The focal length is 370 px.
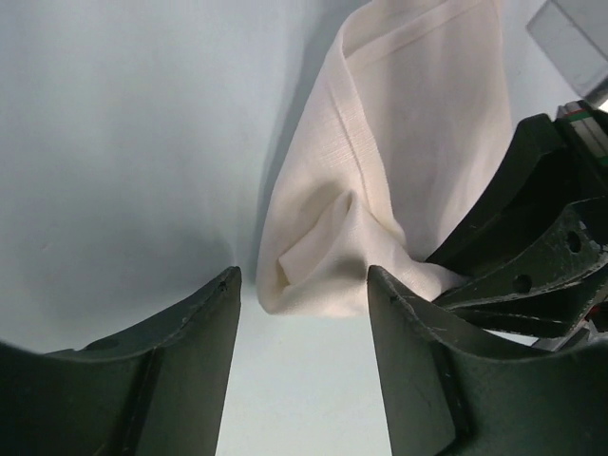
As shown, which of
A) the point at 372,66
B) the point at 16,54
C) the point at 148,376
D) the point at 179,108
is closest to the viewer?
the point at 148,376

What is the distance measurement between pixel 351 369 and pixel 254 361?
0.221 ft

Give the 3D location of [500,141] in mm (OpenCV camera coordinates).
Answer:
(139, -59, 260)

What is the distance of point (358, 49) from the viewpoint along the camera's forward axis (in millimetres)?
167

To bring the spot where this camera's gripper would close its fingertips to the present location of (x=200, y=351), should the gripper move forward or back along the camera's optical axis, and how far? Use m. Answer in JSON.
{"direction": "back", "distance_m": 0.056}

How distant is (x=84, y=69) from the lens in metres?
0.105

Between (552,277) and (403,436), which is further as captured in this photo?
(552,277)

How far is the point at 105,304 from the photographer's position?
121mm

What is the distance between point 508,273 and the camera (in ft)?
0.529

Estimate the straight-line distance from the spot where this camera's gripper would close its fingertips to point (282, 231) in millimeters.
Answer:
18

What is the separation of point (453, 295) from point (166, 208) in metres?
0.141

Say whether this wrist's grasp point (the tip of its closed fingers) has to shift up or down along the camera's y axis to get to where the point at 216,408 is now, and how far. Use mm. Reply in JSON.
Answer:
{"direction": "down", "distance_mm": 36}

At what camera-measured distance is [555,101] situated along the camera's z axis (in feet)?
1.067

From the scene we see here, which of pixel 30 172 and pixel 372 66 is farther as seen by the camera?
pixel 372 66

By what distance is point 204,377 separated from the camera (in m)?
0.097

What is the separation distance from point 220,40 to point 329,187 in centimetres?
7.0

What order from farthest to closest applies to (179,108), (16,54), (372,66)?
(372,66)
(179,108)
(16,54)

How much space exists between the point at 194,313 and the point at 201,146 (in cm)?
6.4

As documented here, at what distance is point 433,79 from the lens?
0.206m

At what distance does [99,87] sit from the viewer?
0.358 ft

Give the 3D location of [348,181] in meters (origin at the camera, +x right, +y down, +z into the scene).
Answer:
(0.020, -0.019, 0.164)

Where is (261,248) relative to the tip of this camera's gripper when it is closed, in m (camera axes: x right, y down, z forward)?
(-0.015, -0.008, 0.006)

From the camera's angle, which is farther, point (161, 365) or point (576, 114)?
point (576, 114)

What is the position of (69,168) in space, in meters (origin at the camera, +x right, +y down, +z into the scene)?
(-0.068, -0.016, 0.108)

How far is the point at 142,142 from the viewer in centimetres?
12.0

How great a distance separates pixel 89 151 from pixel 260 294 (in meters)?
0.082
